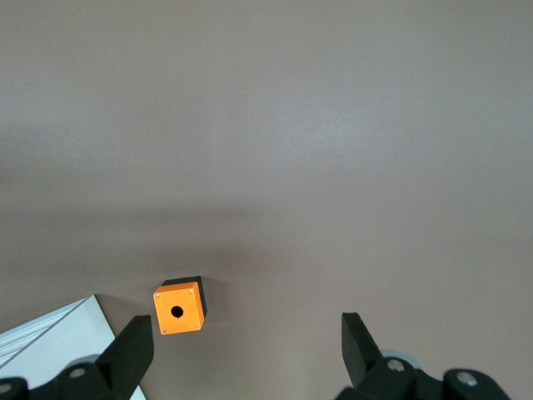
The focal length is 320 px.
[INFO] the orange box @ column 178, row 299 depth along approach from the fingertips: 0.374 m.
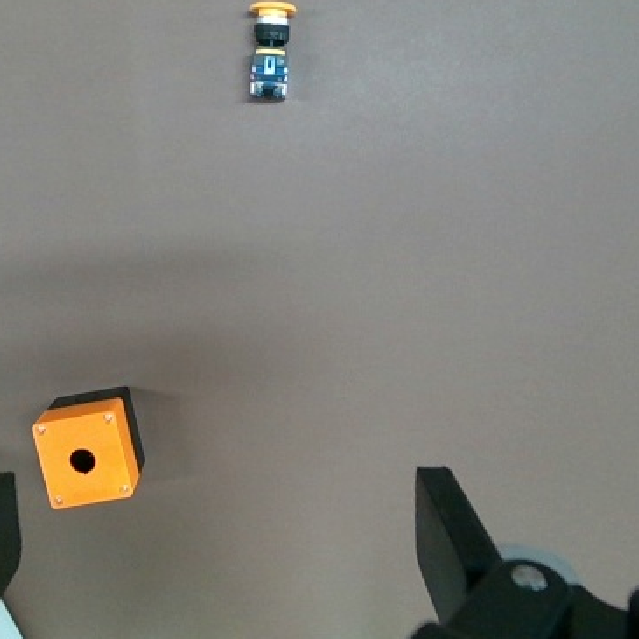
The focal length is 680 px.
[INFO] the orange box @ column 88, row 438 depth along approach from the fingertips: 0.385 m.
